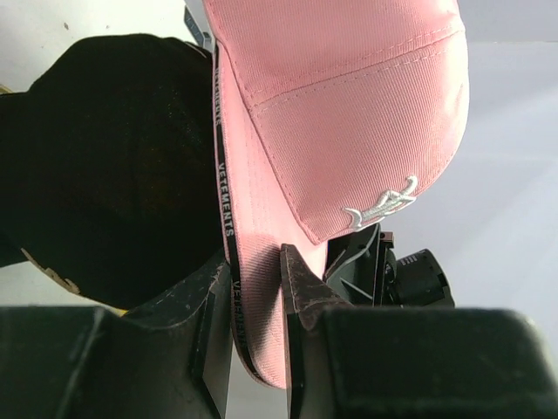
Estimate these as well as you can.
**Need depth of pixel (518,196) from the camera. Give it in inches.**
26.9 in

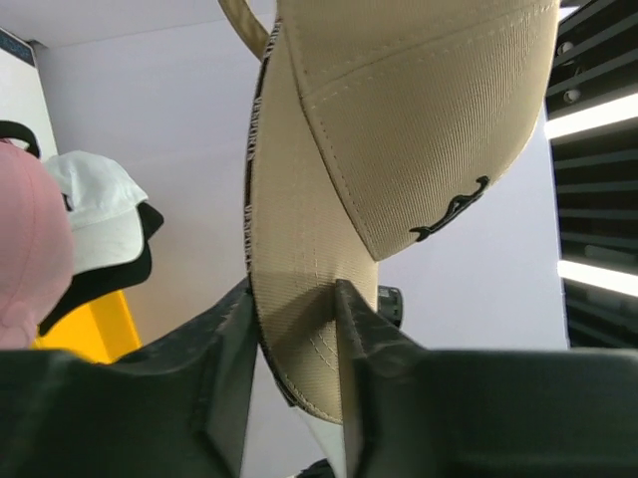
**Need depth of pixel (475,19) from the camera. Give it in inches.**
4.8 in

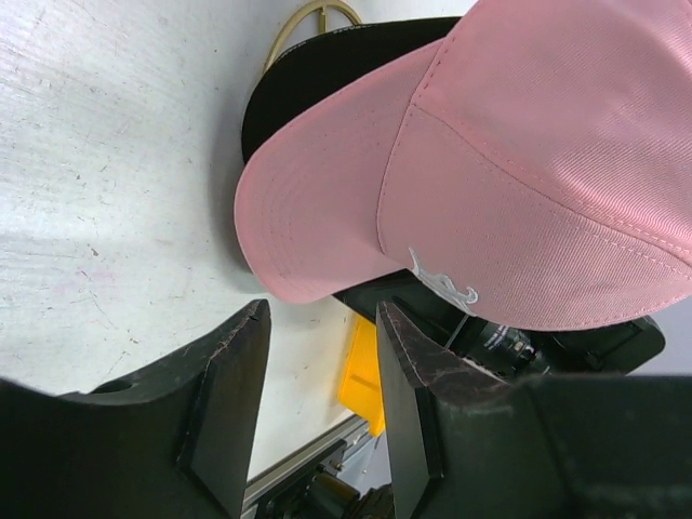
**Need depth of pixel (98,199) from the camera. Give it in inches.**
7.1 in

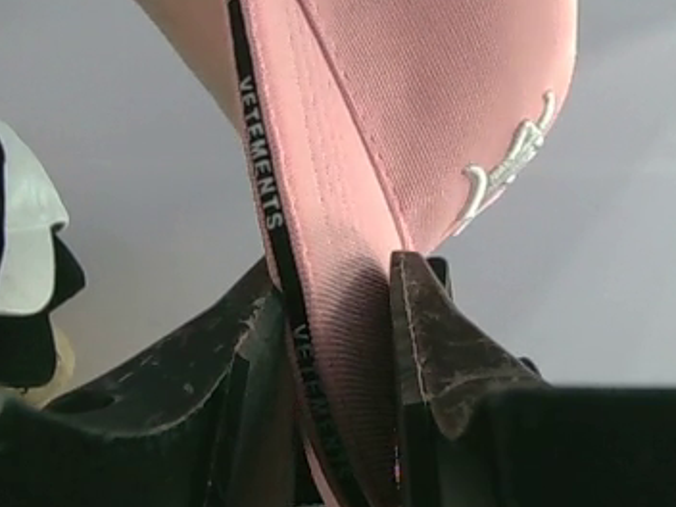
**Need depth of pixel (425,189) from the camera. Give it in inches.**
6.6 in

